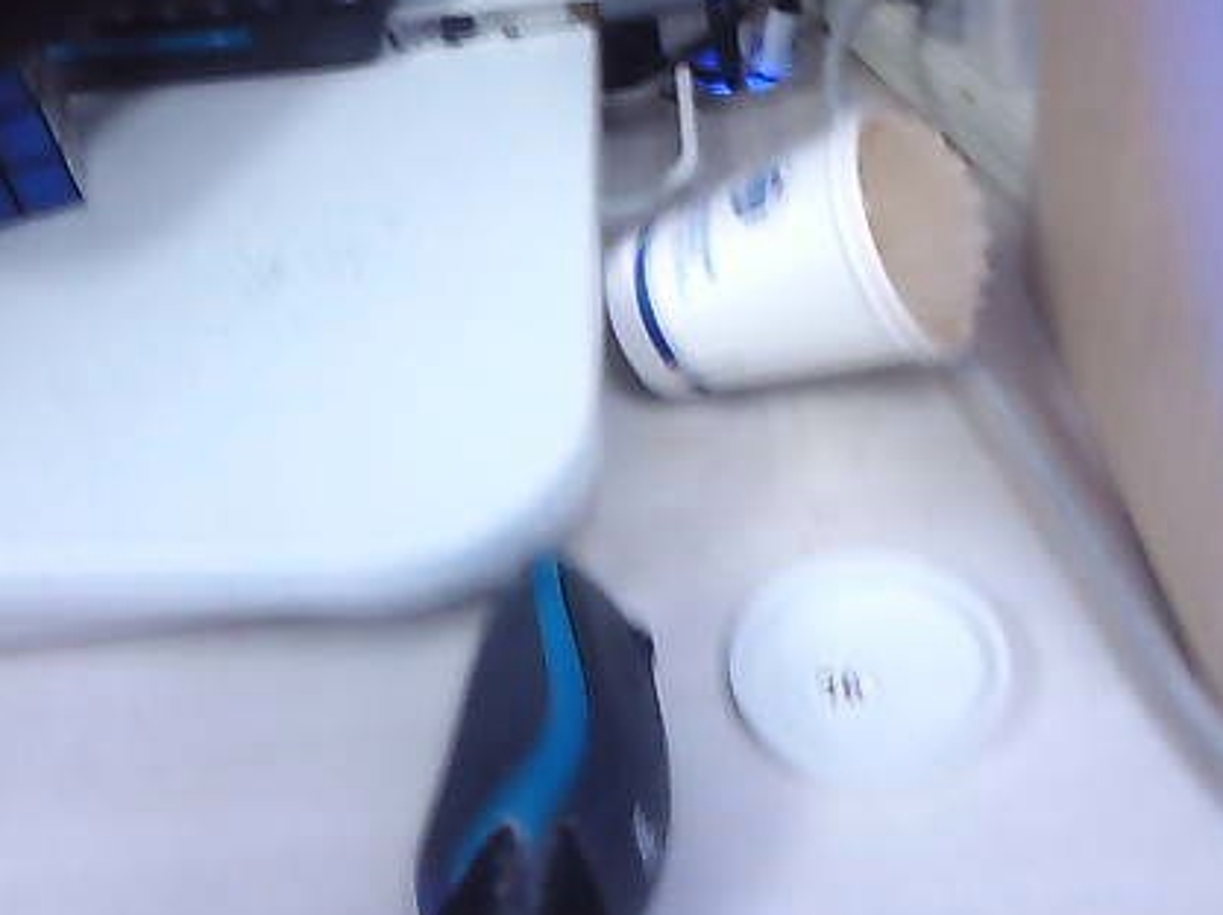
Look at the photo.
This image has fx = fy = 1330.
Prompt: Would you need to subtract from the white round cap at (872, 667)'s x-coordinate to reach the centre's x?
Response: Yes.

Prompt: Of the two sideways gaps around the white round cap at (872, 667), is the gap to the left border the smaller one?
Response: No.

